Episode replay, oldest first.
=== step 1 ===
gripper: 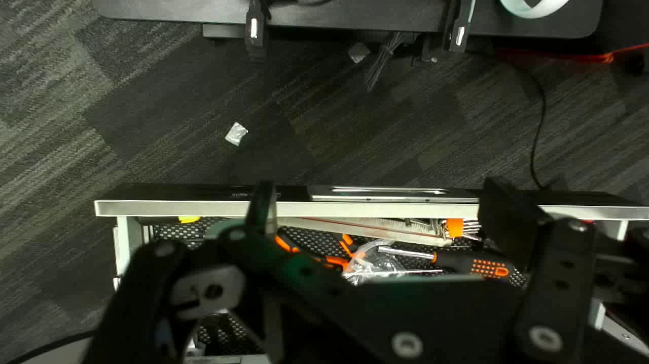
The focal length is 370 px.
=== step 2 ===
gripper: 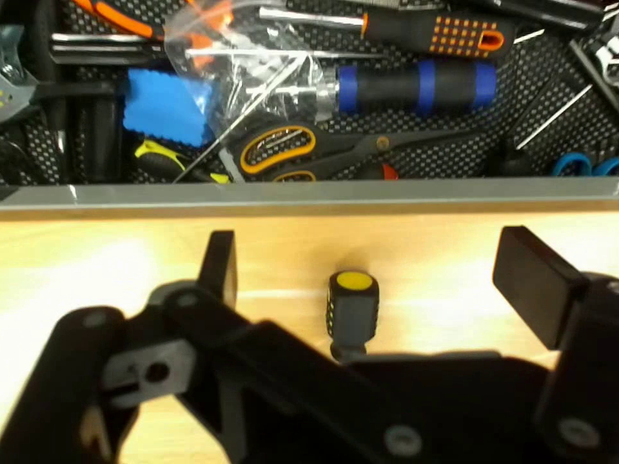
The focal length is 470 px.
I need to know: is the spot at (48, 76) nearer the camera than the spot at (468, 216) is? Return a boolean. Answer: false
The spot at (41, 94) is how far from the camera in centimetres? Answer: about 38 centimetres
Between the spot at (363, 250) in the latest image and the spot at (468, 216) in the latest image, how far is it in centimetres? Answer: about 7 centimetres
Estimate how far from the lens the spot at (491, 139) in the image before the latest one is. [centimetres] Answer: about 139 centimetres
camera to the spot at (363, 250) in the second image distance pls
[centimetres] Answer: about 31 centimetres
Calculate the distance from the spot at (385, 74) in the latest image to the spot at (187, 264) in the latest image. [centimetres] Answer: about 24 centimetres
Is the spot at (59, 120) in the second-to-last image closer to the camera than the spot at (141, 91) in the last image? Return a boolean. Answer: false
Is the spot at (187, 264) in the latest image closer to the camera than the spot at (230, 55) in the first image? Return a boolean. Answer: true
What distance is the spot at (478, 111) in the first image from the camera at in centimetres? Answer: about 136 centimetres
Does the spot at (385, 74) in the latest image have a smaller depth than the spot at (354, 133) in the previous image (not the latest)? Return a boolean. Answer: true
